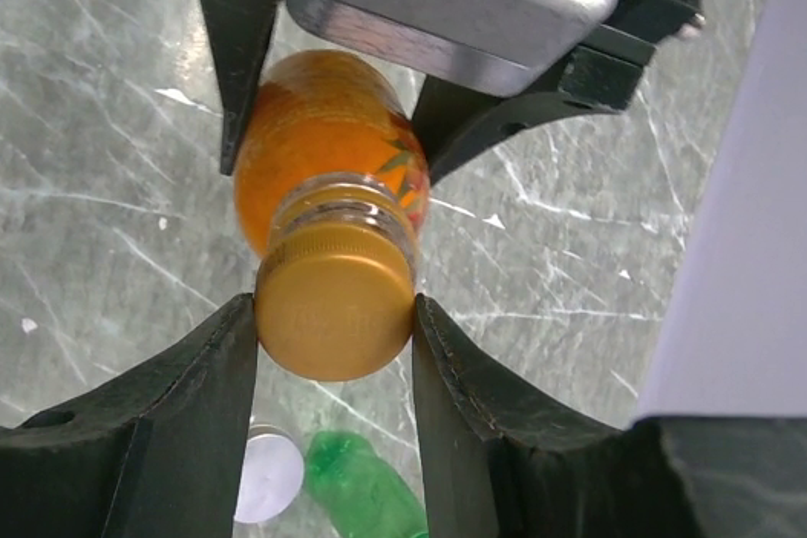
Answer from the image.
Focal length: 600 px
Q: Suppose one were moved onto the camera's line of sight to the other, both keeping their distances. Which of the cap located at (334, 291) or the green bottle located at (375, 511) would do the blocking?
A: the cap
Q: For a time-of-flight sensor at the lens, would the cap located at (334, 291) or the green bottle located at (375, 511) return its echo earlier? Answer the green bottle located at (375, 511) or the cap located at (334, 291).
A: the cap
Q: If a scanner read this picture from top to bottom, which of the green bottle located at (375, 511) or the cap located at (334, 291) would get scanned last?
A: the green bottle
